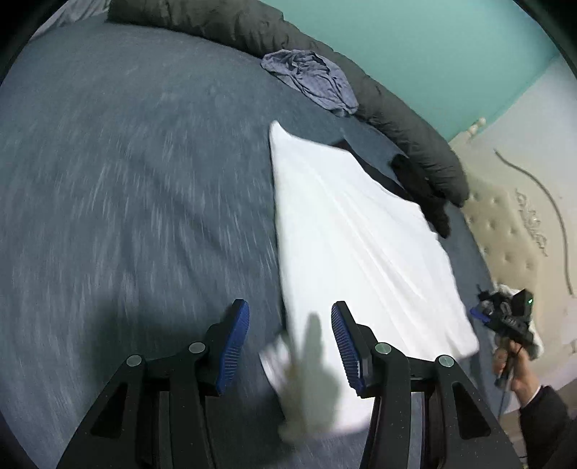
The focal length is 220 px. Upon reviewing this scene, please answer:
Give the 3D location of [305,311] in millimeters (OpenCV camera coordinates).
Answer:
(13, 46, 151)

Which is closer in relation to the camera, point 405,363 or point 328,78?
point 405,363

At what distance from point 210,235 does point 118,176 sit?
0.08m

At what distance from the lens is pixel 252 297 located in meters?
0.14

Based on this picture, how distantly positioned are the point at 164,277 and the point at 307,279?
10.1 centimetres

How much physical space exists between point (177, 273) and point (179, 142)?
0.401 feet

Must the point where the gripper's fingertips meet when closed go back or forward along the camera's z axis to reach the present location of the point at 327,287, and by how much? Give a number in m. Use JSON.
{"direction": "forward", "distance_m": 0.042}

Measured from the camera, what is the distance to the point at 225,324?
9.2cm

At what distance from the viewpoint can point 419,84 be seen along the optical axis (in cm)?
80.2

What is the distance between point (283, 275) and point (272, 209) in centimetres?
6.1

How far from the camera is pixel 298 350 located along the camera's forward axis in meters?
0.13

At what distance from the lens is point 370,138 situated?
605 millimetres

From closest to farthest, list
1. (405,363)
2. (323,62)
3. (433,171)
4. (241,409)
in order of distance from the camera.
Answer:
(405,363) → (241,409) → (323,62) → (433,171)

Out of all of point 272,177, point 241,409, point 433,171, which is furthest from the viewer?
point 433,171

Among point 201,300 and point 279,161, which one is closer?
point 201,300

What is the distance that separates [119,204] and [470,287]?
0.84m

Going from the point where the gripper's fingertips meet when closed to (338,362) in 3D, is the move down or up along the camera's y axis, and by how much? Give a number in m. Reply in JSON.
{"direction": "down", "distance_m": 0.050}

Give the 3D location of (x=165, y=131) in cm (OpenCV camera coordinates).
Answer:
(-11.2, -10.4, 16.3)

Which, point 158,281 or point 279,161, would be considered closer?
point 158,281

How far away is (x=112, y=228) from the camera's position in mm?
103

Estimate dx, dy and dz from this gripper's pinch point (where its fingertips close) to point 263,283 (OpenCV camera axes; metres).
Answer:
(-0.016, -0.009, 0.019)

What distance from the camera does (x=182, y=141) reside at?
169 millimetres

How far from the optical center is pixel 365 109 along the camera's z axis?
61.4 cm

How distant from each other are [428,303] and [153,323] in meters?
0.33

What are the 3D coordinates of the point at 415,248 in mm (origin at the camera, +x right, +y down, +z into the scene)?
(209, 5, 323)

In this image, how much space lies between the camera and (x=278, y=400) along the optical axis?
0.370 ft

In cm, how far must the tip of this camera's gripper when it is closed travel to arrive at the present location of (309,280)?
4.1
